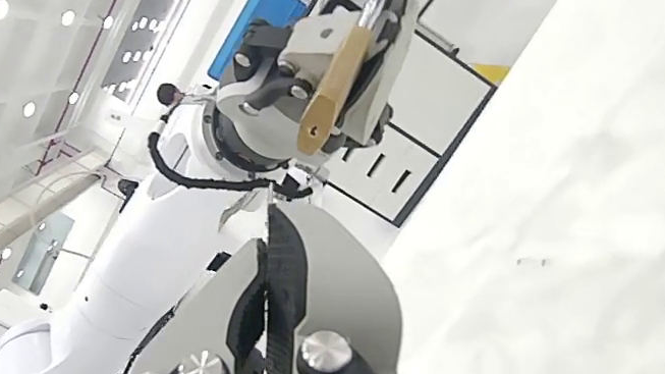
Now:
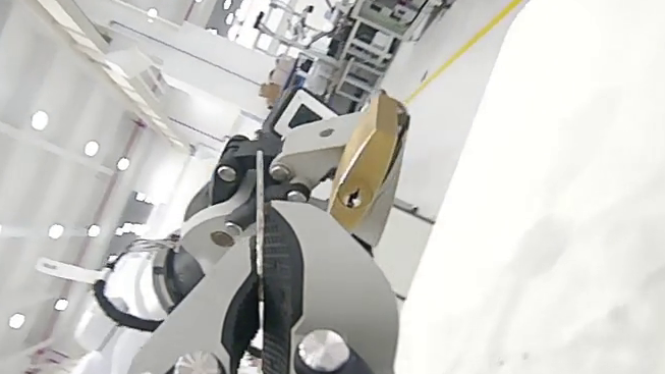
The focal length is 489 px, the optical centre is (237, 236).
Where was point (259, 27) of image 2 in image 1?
out of view
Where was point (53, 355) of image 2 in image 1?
[65, 147]
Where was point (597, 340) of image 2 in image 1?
[617, 260]
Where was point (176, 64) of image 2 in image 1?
out of view
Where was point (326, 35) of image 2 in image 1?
out of view
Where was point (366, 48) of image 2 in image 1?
out of view
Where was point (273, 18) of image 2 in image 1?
out of view
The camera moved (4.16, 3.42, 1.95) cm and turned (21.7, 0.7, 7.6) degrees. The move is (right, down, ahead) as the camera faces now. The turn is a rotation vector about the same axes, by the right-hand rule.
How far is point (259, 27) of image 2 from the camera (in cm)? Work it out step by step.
In image 1: out of view, so can't triangulate
Estimated depth ≈ 628.3 cm
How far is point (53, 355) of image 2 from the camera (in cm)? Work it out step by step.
In image 1: (65, 147)
Lens distortion: small
Without the rotation = (65, 147) rotated by (-21.7, -0.7, -7.6) degrees = (58, 359)
Parallax in x = 58 − 53 = 5 px, too small to triangulate
Estimated depth ≈ 639.2 cm
